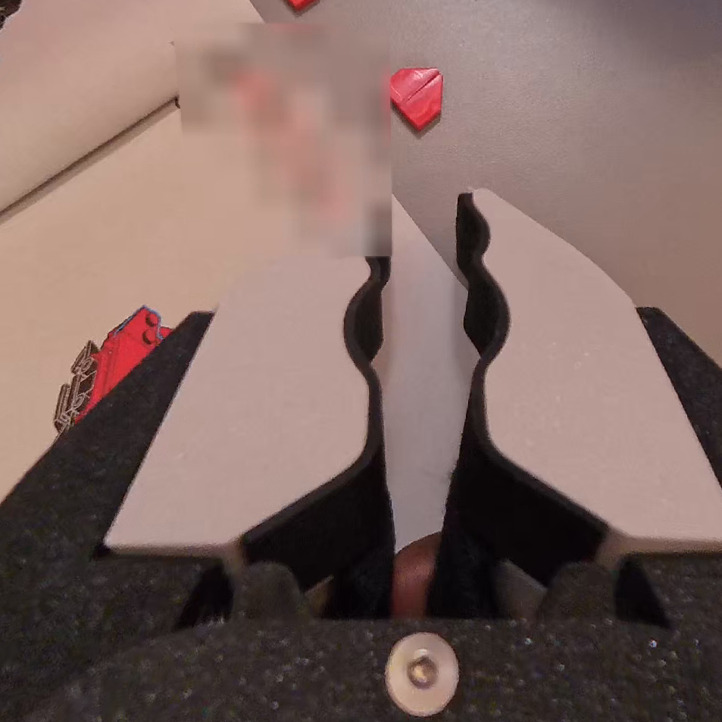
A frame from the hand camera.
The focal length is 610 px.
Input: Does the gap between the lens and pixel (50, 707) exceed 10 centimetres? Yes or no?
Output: no
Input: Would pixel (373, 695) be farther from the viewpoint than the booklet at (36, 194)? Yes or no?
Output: no
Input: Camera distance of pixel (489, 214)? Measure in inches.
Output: about 4.4 inches
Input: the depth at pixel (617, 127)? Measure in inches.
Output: about 5.6 inches
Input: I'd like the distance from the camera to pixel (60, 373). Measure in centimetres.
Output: about 16.3 centimetres
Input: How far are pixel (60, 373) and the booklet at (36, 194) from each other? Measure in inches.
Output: about 1.9 inches
